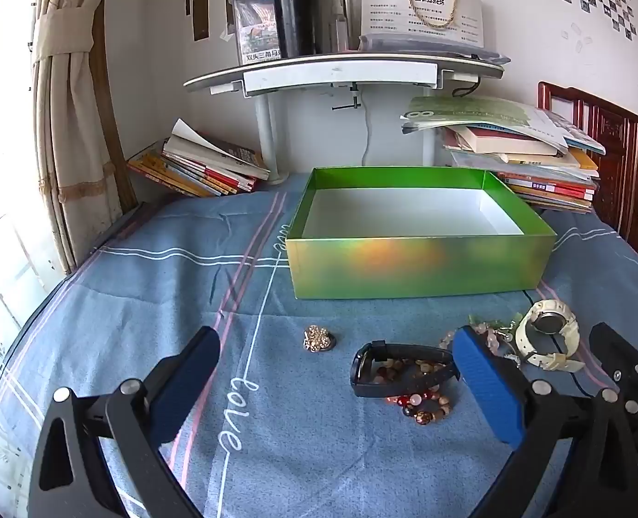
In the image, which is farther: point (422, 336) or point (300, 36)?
point (300, 36)

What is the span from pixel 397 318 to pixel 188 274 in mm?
258

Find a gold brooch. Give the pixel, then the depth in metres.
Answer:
(319, 339), 0.230 metres

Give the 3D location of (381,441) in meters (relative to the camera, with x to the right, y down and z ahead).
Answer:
(0.041, 0.127, 0.164)

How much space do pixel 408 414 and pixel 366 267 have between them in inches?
5.26

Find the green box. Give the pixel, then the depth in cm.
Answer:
[418,267], 24.9 cm

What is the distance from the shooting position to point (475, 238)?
0.22 metres

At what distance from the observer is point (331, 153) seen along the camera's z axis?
63.0 centimetres

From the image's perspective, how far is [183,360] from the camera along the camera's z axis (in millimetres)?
82

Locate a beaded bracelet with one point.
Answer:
(423, 404)

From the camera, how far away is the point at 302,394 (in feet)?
0.67

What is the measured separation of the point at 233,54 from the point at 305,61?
1.170 feet

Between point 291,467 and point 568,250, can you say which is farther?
point 568,250

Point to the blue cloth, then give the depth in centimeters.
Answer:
(317,462), 15.5 centimeters

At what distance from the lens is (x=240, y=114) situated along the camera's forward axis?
0.59 metres

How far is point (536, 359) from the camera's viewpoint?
17.6 centimetres

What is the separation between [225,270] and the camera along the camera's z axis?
34.4 centimetres

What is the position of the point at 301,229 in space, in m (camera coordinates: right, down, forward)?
(-0.020, -0.033, 0.314)

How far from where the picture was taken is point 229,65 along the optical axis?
0.51 m

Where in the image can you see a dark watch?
[400,369]

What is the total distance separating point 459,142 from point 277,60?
1.018 ft

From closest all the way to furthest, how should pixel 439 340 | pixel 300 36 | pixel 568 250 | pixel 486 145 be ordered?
pixel 439 340
pixel 568 250
pixel 300 36
pixel 486 145
